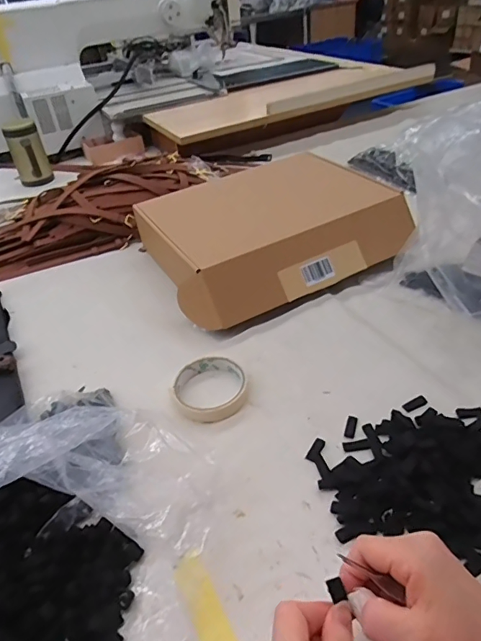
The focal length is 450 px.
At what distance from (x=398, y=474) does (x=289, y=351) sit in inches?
8.40

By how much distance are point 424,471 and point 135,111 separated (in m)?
1.25

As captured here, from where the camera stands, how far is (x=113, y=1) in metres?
1.45

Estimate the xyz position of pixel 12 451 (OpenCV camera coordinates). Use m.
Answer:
(-0.160, 0.092, 0.316)

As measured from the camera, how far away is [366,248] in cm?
67.8

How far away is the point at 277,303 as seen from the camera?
0.62 m

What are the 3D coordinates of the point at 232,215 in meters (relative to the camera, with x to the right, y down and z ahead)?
(-0.014, -0.181, 0.780)

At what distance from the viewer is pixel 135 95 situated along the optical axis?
152.1 centimetres

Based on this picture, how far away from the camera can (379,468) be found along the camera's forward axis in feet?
1.35

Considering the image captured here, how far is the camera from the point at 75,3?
4.537 feet

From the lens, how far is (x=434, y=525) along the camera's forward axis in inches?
14.57

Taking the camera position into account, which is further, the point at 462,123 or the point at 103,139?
the point at 103,139

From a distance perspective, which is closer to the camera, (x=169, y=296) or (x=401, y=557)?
(x=401, y=557)

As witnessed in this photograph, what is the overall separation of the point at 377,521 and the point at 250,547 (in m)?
0.11

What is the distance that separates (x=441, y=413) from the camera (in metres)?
0.47

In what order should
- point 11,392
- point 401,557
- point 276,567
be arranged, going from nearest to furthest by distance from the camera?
point 401,557
point 276,567
point 11,392

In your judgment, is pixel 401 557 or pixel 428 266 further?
pixel 428 266

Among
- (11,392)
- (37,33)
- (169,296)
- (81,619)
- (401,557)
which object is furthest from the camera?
(37,33)

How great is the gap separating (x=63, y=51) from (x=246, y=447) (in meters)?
1.47

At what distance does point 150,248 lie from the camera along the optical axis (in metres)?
0.80

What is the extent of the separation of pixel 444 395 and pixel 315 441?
0.517 ft

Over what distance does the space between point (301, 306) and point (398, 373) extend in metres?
0.17

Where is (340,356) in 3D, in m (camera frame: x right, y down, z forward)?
(0.124, 0.044, 0.561)
